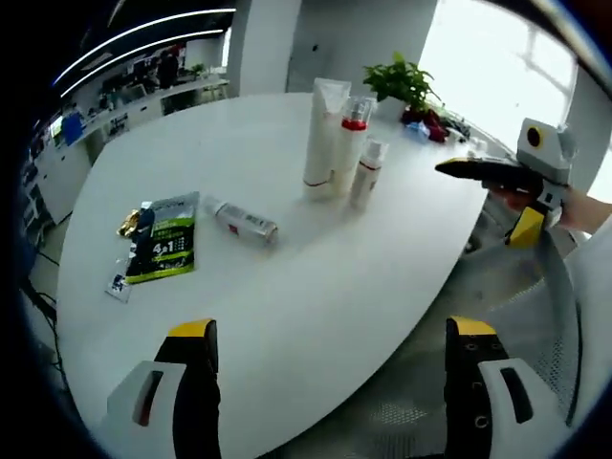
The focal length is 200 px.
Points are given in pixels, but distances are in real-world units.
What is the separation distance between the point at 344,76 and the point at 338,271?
3.03 metres

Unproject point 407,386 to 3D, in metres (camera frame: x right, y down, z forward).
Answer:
(0.086, 0.158, 0.155)

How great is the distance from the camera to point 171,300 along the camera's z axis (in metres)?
0.17

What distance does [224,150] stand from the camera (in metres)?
0.40

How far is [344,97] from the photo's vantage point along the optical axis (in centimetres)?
21.7

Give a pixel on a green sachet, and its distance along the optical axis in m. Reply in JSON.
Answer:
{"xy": [163, 249], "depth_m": 0.208}

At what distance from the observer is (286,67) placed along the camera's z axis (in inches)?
80.33

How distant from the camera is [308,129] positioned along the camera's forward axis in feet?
1.81

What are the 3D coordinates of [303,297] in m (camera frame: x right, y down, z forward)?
(-0.024, 0.068, 0.212)

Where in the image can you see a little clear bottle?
(241, 221)

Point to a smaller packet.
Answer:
(120, 282)

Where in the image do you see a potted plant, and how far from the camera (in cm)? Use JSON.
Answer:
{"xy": [406, 81], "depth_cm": 71.0}

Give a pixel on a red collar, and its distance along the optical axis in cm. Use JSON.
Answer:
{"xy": [354, 124], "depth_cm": 25.6}

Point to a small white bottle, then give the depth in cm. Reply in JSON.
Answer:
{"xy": [367, 172], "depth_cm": 26.8}

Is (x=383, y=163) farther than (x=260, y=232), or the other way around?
(x=383, y=163)

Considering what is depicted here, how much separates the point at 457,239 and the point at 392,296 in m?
0.21

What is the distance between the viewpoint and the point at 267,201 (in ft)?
1.00

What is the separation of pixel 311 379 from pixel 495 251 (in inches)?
12.11

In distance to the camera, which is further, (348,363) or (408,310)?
(408,310)

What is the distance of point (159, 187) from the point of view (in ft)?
0.94

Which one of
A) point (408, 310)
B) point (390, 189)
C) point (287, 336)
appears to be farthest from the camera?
point (390, 189)

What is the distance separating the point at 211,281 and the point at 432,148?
866 mm

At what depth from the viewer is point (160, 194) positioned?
0.27m
